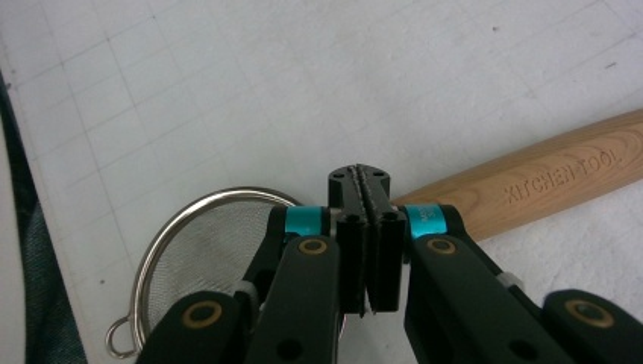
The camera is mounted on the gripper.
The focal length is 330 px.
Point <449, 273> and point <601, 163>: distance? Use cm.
around 8.3 cm

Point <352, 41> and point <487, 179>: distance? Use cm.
around 7.8 cm

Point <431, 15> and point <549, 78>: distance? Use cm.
around 5.2 cm

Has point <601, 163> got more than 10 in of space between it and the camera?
no

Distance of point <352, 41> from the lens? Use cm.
around 13.8 cm

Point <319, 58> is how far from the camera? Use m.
around 0.137 m

